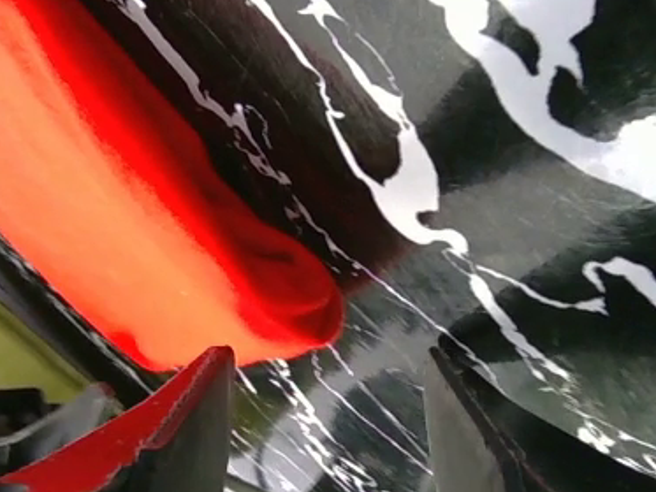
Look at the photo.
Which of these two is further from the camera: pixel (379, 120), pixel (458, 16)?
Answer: Pixel (379, 120)
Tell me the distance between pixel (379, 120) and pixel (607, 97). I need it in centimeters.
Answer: 3.9 centimetres
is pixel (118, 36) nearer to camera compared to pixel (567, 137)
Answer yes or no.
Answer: No
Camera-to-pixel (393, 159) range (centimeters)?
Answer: 11.2 centimetres
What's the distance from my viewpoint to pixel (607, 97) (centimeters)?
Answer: 7.8 centimetres
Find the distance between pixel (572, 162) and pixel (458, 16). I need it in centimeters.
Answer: 2.3 centimetres
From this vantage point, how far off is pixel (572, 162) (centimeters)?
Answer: 8.8 centimetres
